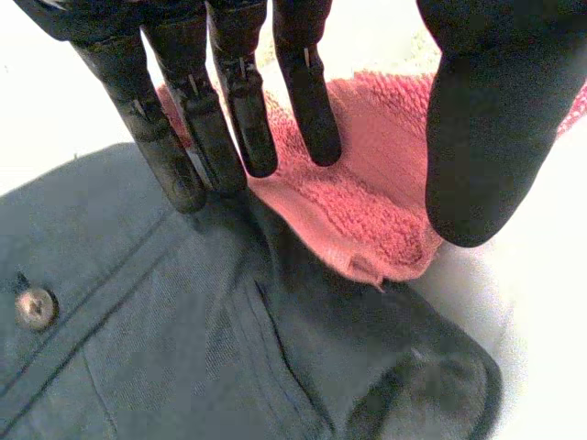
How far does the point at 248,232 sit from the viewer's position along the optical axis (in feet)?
0.452

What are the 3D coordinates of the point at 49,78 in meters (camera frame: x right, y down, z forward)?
(-0.325, -0.192, 0.473)

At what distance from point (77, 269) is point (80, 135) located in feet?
1.446

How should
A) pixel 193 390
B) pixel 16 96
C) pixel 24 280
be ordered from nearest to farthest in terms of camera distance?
1. pixel 193 390
2. pixel 24 280
3. pixel 16 96

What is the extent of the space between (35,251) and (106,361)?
0.057 meters

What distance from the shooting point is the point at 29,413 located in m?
0.128

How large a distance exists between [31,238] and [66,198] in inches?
0.82

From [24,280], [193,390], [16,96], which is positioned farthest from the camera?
[16,96]

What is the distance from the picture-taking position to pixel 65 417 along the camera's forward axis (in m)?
0.123

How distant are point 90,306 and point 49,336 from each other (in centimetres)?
1.9

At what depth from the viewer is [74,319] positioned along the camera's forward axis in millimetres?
135

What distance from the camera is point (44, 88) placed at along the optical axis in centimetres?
47.1

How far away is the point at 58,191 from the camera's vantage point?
0.154 meters

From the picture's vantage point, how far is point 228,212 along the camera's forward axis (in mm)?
143

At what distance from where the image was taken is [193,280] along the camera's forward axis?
5.18 inches

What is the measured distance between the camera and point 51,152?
1.580 feet

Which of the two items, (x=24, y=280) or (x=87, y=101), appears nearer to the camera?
(x=24, y=280)

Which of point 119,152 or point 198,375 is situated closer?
point 198,375

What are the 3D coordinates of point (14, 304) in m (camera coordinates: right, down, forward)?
(-0.109, 0.032, 0.139)

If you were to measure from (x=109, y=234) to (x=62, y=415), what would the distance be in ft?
0.217

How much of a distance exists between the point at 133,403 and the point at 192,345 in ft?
0.086

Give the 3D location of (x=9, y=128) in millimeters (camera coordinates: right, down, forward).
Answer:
(-363, -120, 454)
